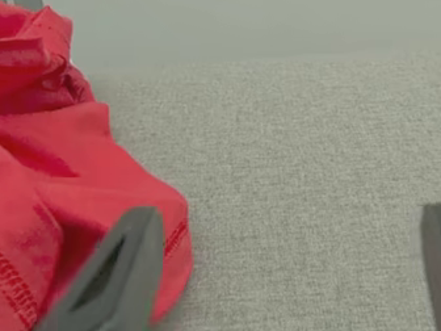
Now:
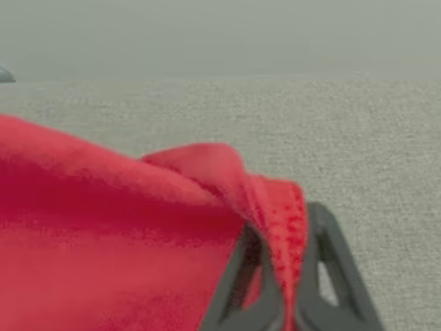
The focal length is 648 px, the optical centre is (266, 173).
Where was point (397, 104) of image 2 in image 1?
out of view
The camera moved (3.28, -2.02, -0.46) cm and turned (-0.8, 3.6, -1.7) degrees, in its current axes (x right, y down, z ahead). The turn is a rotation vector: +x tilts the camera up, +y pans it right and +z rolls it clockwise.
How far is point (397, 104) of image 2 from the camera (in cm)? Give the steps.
Match in image 1: out of view, so can't triangulate
Depth ≈ 39.4 cm
